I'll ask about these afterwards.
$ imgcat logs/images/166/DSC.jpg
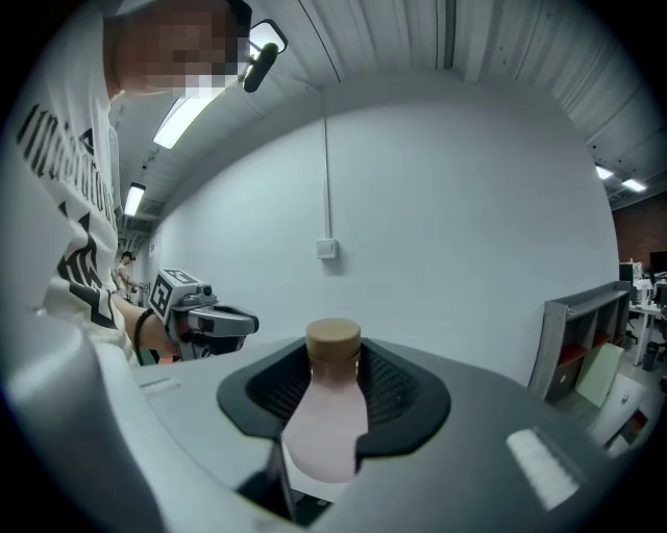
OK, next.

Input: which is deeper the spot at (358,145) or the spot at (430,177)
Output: The spot at (358,145).
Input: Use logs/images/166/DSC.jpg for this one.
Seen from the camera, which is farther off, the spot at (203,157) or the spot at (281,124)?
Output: The spot at (203,157).
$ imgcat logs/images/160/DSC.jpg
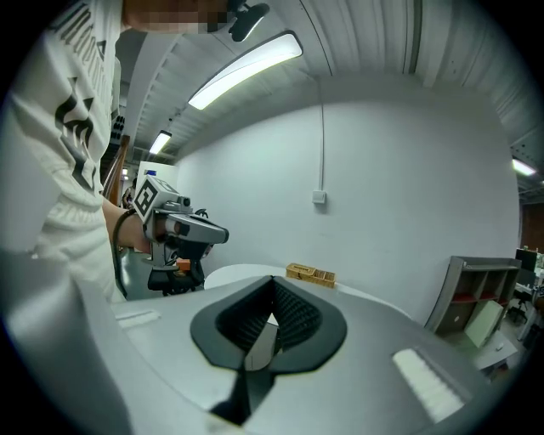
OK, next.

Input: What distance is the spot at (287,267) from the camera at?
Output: ~85.3 centimeters.
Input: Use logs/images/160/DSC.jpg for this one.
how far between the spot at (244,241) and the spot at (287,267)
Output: ~63.4 centimeters.
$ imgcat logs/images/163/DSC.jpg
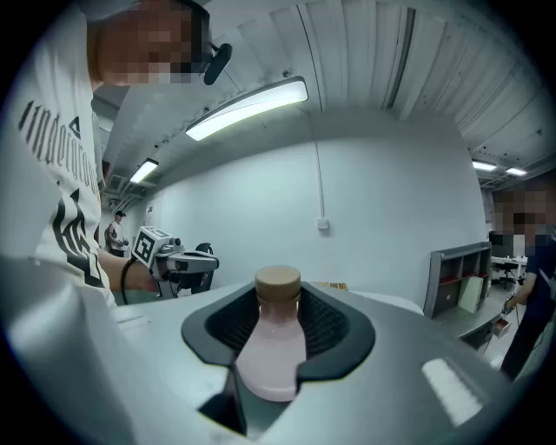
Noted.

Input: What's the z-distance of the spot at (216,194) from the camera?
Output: ~169.0 centimeters.
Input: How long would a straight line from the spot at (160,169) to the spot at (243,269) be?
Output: ~300.0 centimeters.
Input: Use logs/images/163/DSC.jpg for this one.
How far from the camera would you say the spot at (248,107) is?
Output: ~88.4 centimeters.
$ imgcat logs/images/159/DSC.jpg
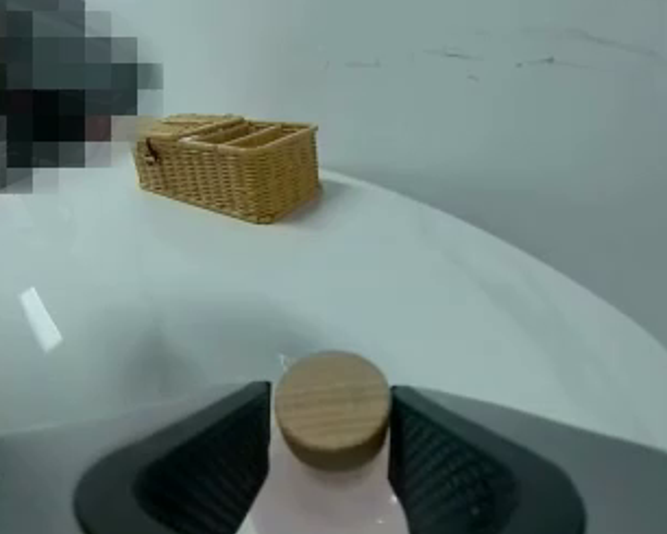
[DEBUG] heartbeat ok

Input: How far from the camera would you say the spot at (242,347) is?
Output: ~26.0 centimeters.
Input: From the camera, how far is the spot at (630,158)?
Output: ~29.5 centimeters.
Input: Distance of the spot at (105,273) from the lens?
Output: ~34.5 centimeters.
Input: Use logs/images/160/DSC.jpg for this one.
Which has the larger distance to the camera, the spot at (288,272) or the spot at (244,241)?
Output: The spot at (244,241).
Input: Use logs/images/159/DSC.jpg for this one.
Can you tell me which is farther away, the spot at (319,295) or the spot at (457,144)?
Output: The spot at (457,144).
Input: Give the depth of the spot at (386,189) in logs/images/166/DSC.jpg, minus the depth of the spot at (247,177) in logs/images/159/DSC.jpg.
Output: 31.3 centimeters.
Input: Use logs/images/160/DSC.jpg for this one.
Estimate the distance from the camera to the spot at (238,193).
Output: ~141.2 centimeters.
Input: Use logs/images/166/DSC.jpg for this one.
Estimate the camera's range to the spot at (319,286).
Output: ~77.4 centimeters.
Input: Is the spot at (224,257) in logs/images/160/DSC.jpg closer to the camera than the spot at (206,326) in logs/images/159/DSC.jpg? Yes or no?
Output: No.
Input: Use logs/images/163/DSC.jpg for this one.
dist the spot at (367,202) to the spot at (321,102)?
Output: ~121.6 centimeters.
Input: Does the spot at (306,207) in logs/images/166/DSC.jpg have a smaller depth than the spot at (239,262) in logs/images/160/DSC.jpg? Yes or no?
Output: Yes.
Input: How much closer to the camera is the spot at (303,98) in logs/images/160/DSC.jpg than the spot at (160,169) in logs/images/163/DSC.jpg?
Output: 123.8 centimeters.
